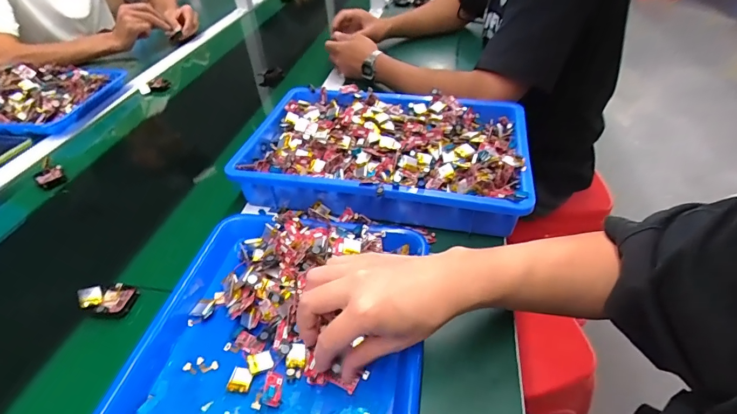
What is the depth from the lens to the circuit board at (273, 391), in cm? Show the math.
Edge pixels: (275, 371), (270, 407)
Physical span across the view ≈ 3.1 cm
Apparent span = √((275 - 270)² + (407 - 371)²) = 36 px
Focal length ≈ 400 px
Distance from the camera = focal length · physical span / apparent span = 400 · 3.1 / 36 = 34.4 cm
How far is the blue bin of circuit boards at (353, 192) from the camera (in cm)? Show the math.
Edge pixels: (224, 165), (533, 188)
Physical span across the view ≈ 44.1 cm
Apparent span = √((533 - 224)² + (188 - 165)²) = 310 px
Distance from the camera = focal length · physical span / apparent span = 400 · 44.1 / 310 = 56.9 cm
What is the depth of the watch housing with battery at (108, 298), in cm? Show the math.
Edge pixels: (77, 301), (139, 295)
Physical span across the view ≈ 6.7 cm
Apparent span = √((139 - 77)² + (301 - 295)²) = 62 px
Distance from the camera = focal length · physical span / apparent span = 400 · 6.7 / 62 = 43.2 cm
